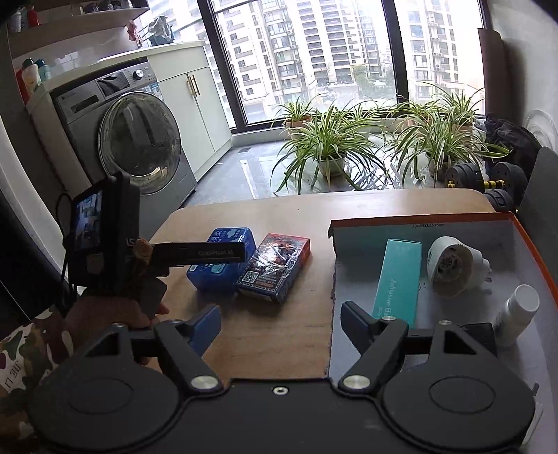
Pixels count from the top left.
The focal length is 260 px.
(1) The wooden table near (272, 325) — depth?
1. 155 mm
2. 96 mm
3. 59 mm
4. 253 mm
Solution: 4. 253 mm
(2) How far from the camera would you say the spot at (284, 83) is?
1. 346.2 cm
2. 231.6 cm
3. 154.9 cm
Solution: 3. 154.9 cm
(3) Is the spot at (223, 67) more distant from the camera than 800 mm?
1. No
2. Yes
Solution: 2. Yes
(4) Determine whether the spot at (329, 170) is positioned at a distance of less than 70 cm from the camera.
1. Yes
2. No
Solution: 2. No
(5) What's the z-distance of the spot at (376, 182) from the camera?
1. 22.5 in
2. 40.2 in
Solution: 2. 40.2 in
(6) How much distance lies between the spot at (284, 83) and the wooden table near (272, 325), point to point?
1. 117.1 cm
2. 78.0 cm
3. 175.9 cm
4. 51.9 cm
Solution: 3. 175.9 cm
